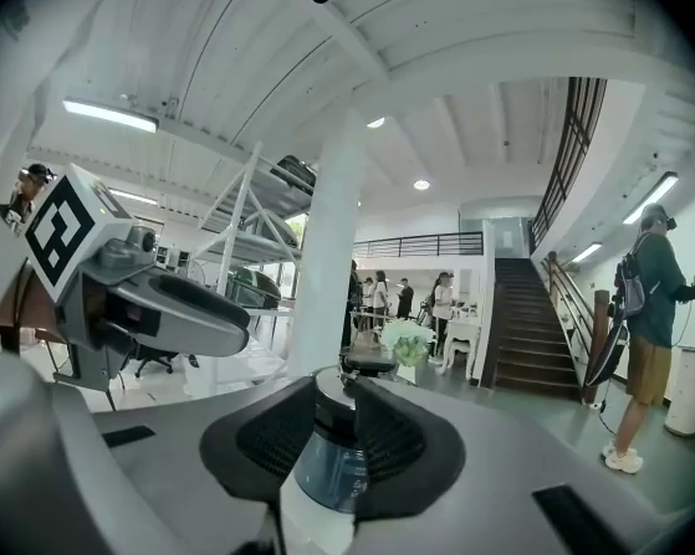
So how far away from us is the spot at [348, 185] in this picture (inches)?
around 48.3 inches
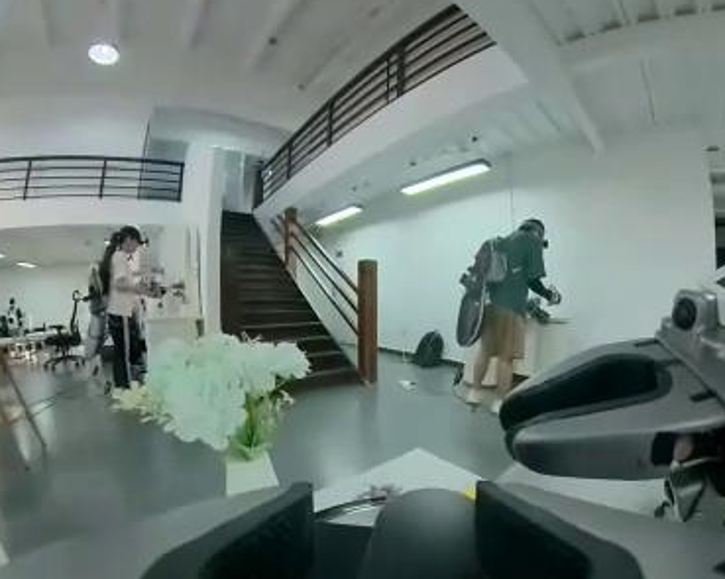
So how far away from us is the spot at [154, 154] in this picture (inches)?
around 214.4 inches
